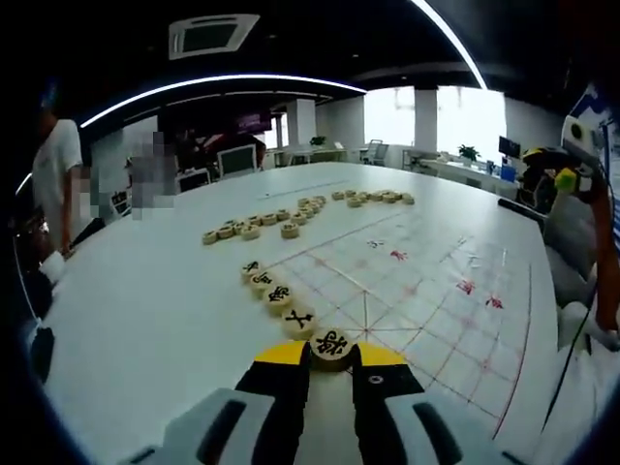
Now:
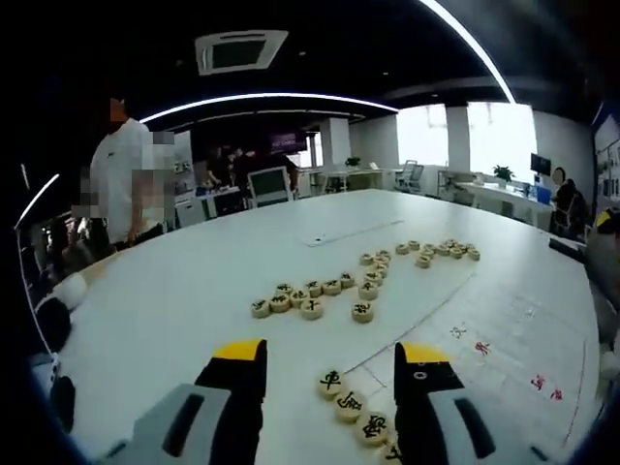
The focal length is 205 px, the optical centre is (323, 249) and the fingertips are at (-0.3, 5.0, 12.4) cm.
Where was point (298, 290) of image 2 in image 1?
[241, 222]
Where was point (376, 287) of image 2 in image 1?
[305, 216]
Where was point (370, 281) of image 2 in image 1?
[301, 213]
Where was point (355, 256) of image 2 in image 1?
[295, 201]
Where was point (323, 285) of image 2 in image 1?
[261, 217]
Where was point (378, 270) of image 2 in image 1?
[310, 207]
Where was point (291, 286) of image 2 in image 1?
[236, 220]
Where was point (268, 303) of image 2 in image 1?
[216, 232]
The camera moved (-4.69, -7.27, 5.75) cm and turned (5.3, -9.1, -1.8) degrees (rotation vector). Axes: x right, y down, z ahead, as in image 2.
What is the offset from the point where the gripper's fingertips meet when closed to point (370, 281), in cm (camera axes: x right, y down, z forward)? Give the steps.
In image 1: (301, 213)
Lens distortion: small
With the camera's turn undone = (301, 213) rotated by (-5.3, 9.1, 1.8) degrees = (335, 232)
Disparity in y = 232 - 281 = -49 px
Pixels from centre = 232 - 249 = -17 px
Depth = (focal length * move down - pixels from centre * move ahead) / disparity = (205 * (-7.27) - (-17) * 5.75) / (-49) = (-1490.35 - (-97.75)) / (-49) = -1392.6 / (-49) = 28.4 cm
Right of the camera ~ 6.6 cm
Down from the camera ~ 4.6 cm
Offset = (right, down, depth) - fingertips = (6.6, 4.6, 28.4) - (-0.3, 5.0, 12.4) = (6.9, -0.4, 16.0) cm
Is that point where the fingertips would close? no
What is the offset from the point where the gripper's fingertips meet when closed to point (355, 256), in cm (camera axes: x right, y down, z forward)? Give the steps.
In image 1: (295, 201)
Lens distortion: small
With the camera's turn undone = (295, 201) rotated by (-5.3, 9.1, 1.8) degrees = (329, 221)
Disparity in y = 221 - 256 = -35 px
Pixels from centre = 221 - 249 = -28 px
Depth = (focal length * move down - pixels from centre * move ahead) / disparity = (205 * (-7.27) - (-28) * 5.75) / (-35) = (-1490.35 - (-161)) / (-35) = -1329.35 / (-35) = 38.0 cm
Right of the camera = (x - centre x) * depth / focal length = (355 - 323) * 38.0 / 205 = 5.9 cm
Down from the camera = (y - centre y) * depth / focal length = (256 - 249) * 38.0 / 205 = 1.3 cm
Offset = (right, down, depth) - fingertips = (5.9, 1.3, 38.0) - (-0.3, 5.0, 12.4) = (6.2, -3.7, 25.6) cm
Is that point where the fingertips would close? no
